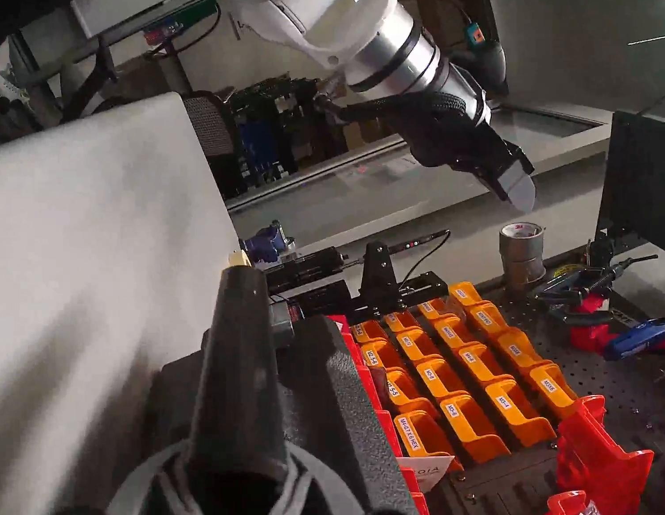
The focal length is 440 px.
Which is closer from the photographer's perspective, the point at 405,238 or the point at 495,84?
the point at 495,84

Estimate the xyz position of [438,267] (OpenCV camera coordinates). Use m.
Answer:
(0.341, 0.029, 1.444)

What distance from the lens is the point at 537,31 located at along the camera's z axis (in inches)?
95.54

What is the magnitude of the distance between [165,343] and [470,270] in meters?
1.232

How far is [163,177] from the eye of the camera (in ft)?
1.464

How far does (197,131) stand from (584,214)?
4.463 ft

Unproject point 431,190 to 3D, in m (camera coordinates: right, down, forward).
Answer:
(0.363, -0.247, 1.678)

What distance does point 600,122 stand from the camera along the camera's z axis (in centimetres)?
178.3

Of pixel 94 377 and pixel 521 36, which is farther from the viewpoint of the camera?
pixel 521 36

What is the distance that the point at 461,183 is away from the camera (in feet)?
5.398

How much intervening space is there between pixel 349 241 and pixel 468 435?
0.993 m

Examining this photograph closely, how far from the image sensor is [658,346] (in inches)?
25.77

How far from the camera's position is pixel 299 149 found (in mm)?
4383

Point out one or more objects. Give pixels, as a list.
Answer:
- handle (236,351)

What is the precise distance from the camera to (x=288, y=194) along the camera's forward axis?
7.485 feet

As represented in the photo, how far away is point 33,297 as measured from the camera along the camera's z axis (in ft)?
0.485

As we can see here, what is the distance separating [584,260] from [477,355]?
477 mm
